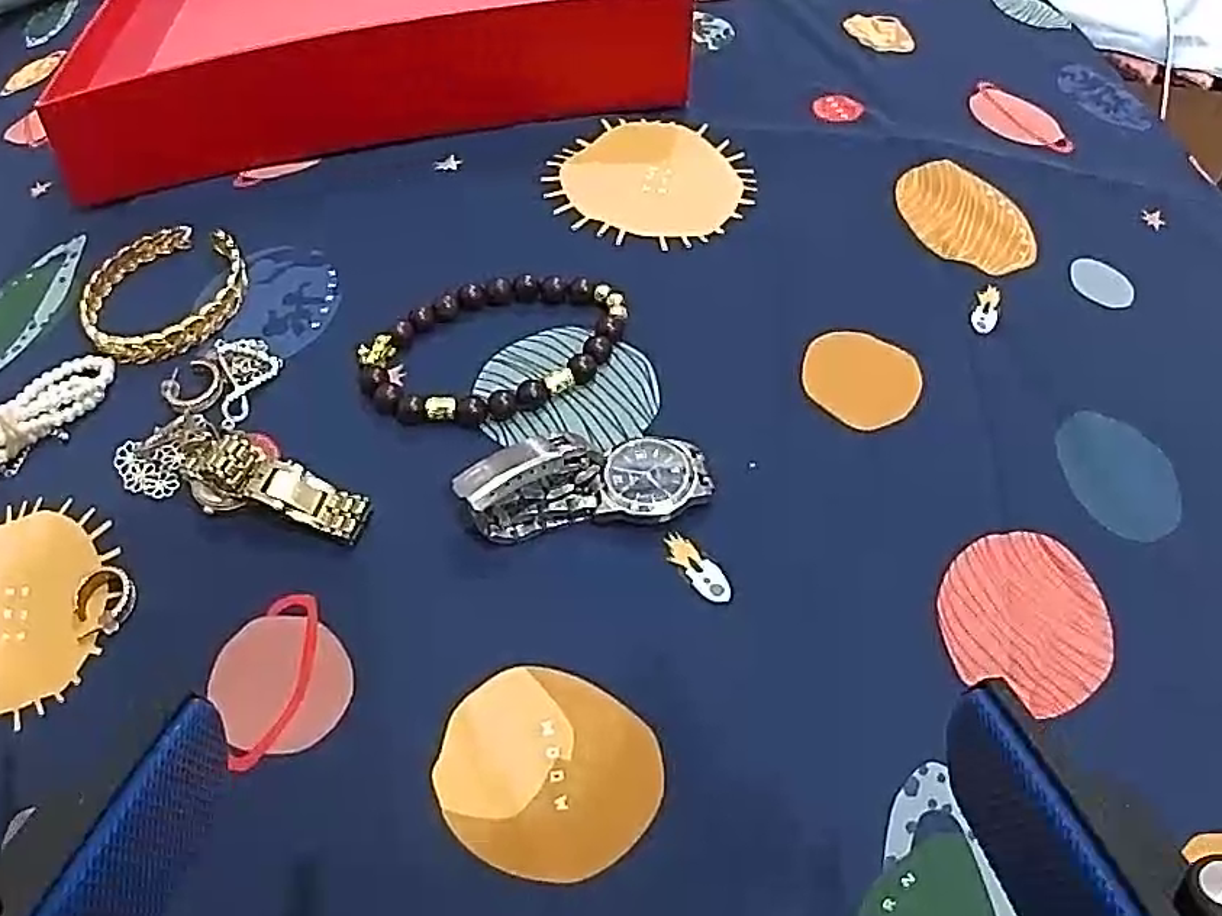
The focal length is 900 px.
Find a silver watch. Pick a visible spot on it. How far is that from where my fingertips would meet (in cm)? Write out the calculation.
Where the fingertips would meet: at (595, 700), depth ≈ 12.9 cm
Silver watch: at (538, 486), depth ≈ 20.8 cm
Ahead = object depth - fingertip depth = 20.8 - 12.9 = 7.9 cm
Right of the fingertips ≈ -1.2 cm
Down from the fingertips ≈ -2.9 cm
Straight-line distance = √(ahead² + right² + down²) = √(7.9² + (-1.2)² + (-2.9)²) = 8.5 cm
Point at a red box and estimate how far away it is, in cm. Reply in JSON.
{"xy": [352, 2], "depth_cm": 39.8}
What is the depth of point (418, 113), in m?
0.299
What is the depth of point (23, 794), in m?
0.168
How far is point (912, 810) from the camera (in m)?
0.166
